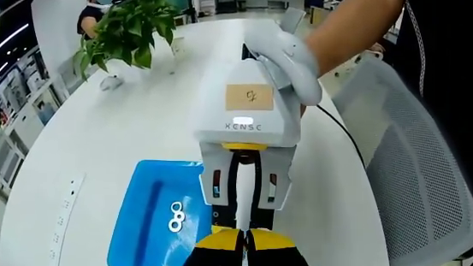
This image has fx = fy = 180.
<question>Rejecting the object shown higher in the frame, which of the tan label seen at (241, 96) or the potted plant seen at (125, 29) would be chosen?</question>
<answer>the tan label</answer>
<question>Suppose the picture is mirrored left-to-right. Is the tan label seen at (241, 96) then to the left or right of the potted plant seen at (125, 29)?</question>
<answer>left</answer>
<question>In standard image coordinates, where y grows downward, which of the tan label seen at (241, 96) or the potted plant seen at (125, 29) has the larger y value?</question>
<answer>the tan label</answer>
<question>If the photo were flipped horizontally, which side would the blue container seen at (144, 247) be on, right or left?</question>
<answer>right</answer>
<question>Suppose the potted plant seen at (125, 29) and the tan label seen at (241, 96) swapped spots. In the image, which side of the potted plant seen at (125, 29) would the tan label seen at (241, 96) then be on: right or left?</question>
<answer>left</answer>
